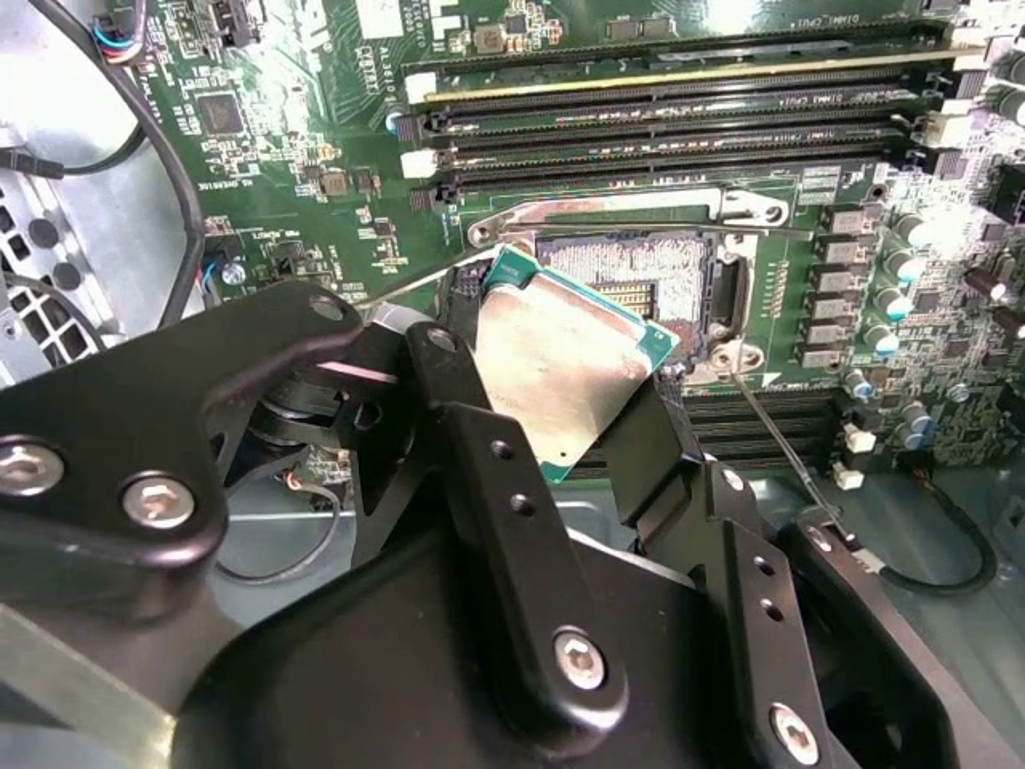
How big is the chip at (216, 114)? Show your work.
Actual size ~ 1.3 cm
Opposite edges: (199, 116), (241, 112)
Apparent size = sqrt((241 - 199)**2 + (116 - 112)**2) = 42 px
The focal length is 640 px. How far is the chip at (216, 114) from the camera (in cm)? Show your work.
Distance from the camera = focal length * actual size / apparent size = 640 * 1.3 / 42 = 19.8 cm
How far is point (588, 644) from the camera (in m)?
0.066
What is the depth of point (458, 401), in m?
0.105
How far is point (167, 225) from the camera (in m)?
0.223
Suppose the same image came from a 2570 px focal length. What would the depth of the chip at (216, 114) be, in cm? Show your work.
Distance from the camera = focal length * actual size / apparent size = 2570 * 1.3 / 42 = 79.5 cm
